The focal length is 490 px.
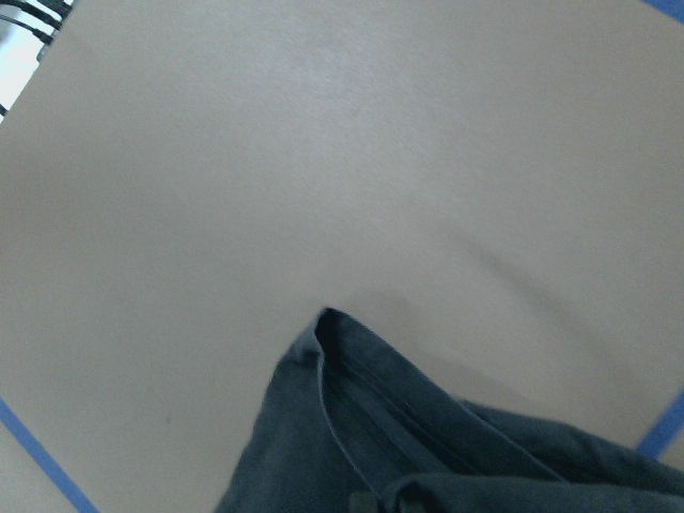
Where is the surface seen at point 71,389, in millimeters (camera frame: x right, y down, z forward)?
(-170, 84, 308)

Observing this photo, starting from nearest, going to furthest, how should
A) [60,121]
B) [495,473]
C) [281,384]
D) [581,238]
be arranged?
[495,473]
[581,238]
[281,384]
[60,121]

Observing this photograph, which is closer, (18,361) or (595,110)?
(595,110)

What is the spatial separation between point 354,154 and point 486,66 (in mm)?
85

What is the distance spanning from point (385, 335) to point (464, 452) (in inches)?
2.75

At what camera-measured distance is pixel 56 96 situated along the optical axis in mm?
330

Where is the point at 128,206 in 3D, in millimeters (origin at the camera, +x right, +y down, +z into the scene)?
(-135, -30, 311)

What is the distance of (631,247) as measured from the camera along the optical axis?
0.241 m

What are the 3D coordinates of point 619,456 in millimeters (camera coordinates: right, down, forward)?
(118, 86, 209)

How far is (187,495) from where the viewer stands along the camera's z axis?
285 millimetres

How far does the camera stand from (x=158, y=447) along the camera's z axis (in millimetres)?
292

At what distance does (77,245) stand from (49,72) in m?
0.121

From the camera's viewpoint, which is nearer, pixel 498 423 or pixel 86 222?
pixel 498 423

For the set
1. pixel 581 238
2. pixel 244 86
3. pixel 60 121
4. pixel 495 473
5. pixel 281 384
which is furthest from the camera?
pixel 60 121

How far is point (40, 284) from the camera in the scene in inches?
12.74

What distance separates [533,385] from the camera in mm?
247

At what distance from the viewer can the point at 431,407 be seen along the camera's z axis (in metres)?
0.229

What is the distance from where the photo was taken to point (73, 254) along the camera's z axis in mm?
319

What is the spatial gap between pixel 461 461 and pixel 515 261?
0.333ft

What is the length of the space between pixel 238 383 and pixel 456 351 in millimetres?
124

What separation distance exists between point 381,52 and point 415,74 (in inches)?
0.95

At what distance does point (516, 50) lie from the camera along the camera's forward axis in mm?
262

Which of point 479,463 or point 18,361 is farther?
point 18,361
